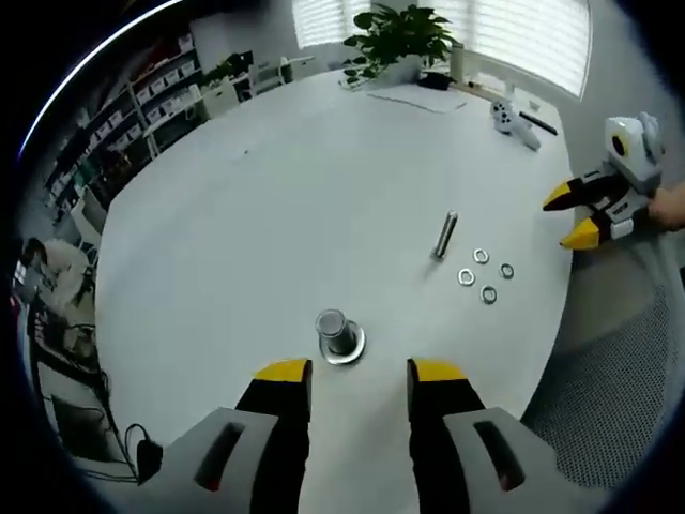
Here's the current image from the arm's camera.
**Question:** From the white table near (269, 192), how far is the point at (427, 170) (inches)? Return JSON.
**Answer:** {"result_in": 9.5}

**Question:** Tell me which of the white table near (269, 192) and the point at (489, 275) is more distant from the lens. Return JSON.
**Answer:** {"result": "white table near (269, 192)"}

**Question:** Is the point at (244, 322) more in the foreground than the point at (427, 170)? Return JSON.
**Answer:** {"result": true}

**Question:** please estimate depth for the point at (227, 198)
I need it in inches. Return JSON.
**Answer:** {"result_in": 12.5}

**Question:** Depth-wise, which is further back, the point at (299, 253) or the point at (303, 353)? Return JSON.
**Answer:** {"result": "point at (299, 253)"}

